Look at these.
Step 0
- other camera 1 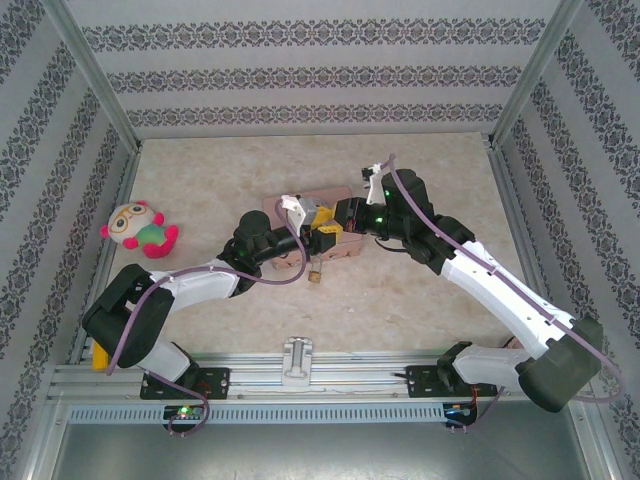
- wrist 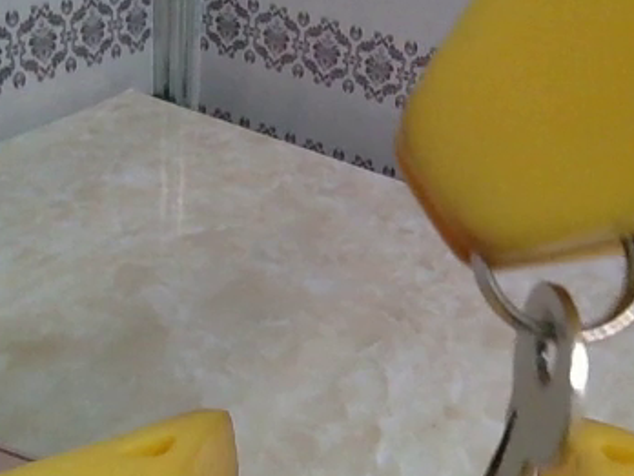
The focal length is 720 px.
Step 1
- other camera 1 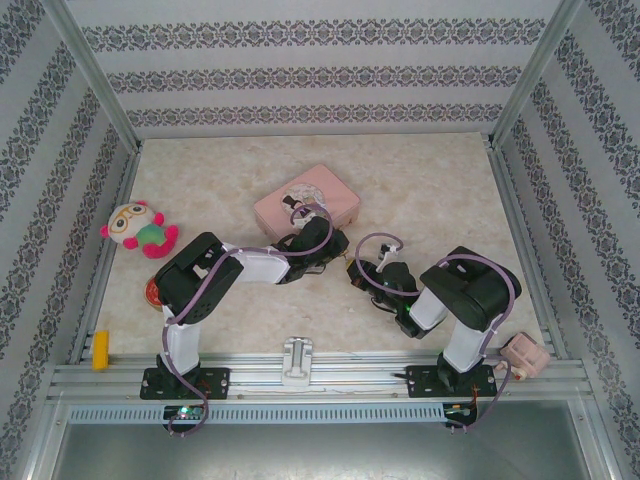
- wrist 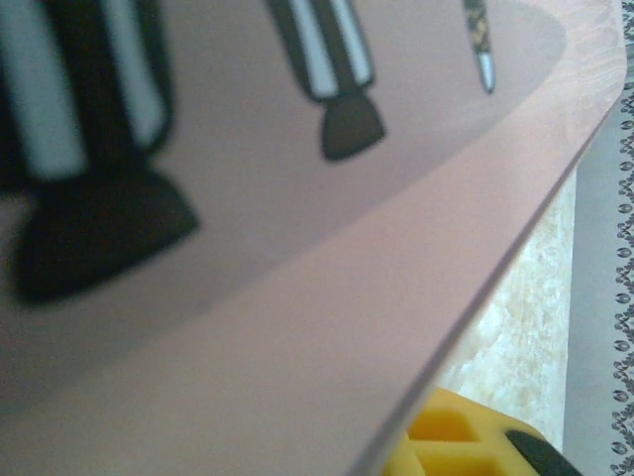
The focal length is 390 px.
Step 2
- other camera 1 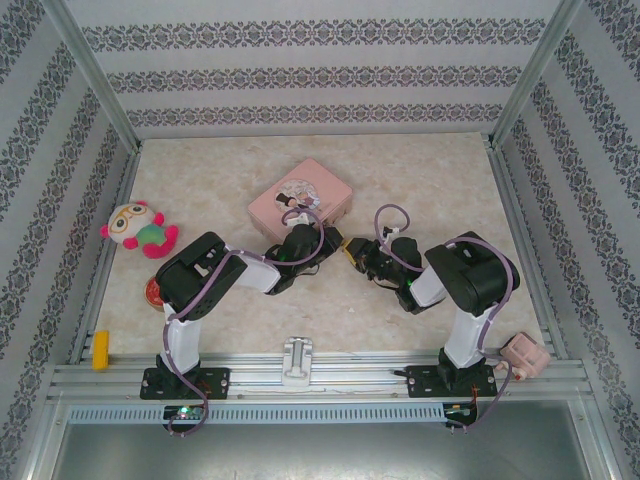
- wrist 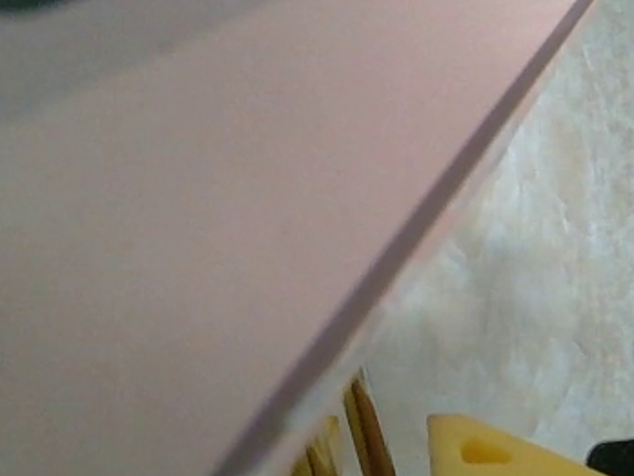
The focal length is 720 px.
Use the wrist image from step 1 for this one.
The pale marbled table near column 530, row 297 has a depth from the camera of 34.2 cm.
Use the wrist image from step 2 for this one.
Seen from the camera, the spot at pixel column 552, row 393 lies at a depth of 30.1 cm.
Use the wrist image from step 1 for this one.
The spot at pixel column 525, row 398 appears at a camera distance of 33.5 cm.
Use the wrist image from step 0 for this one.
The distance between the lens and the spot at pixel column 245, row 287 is 50.1 cm.
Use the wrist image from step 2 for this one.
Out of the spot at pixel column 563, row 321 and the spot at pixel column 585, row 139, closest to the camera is the spot at pixel column 563, row 321.
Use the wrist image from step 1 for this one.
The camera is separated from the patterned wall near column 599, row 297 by 50.6 cm.
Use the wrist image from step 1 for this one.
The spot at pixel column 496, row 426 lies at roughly 6.4 cm from the camera.
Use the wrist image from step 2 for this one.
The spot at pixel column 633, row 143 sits 47.6 cm from the camera.
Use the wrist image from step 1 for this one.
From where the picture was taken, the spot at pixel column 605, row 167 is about 53.8 cm away.
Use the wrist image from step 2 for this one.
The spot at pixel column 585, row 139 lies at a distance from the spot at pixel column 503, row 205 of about 13.5 cm.
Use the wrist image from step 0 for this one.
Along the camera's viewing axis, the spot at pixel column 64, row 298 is 47.2 cm out.
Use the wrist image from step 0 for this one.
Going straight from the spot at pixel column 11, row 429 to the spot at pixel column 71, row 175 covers 27.1 cm.
